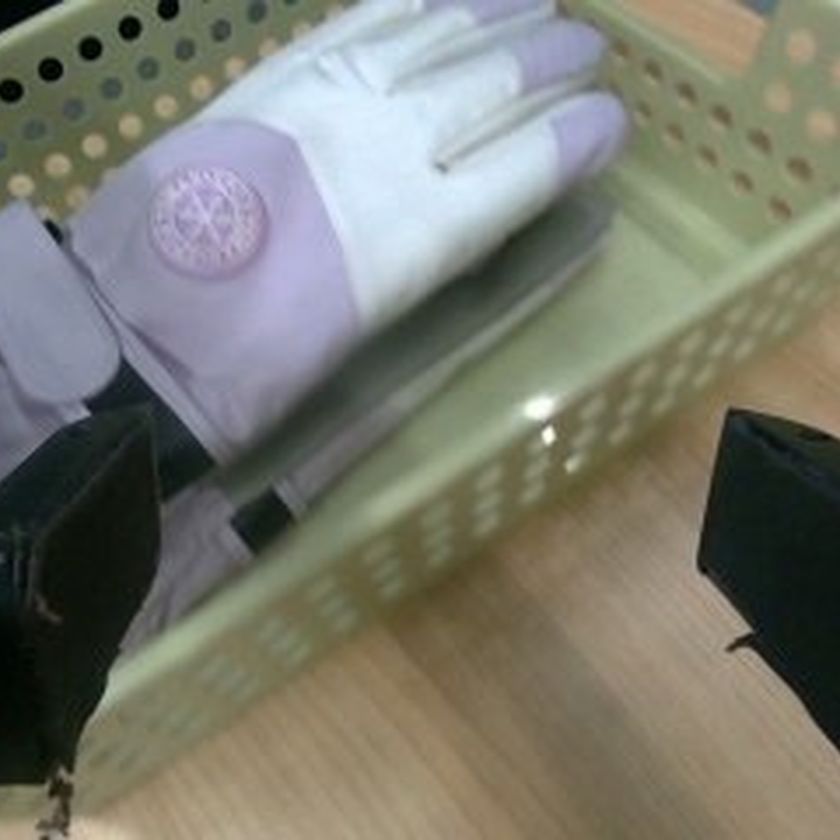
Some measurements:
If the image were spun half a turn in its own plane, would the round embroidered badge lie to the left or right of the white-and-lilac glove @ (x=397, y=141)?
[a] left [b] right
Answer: b
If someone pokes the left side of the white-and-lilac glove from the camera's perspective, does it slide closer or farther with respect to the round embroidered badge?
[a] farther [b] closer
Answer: a
